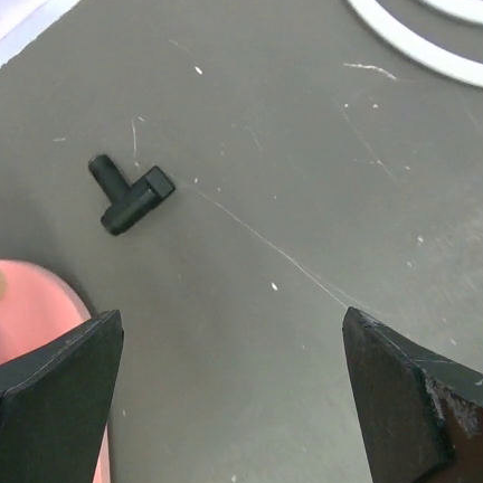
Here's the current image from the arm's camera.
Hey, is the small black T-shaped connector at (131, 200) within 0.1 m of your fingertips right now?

no

